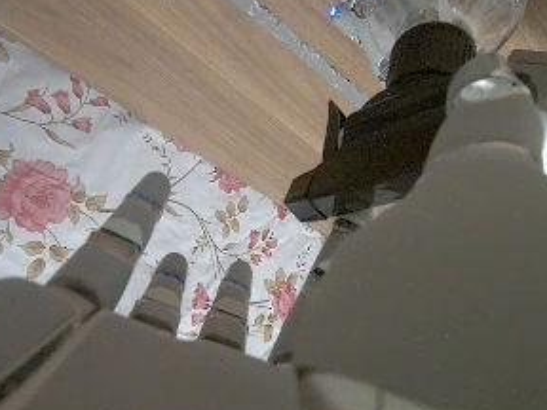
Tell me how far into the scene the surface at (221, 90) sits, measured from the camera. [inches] 18.3
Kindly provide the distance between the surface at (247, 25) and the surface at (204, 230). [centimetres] 29.7
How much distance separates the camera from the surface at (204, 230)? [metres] 0.604
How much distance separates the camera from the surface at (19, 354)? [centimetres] 5.8
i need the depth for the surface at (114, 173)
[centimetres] 53.6
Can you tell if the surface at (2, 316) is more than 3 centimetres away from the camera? Yes
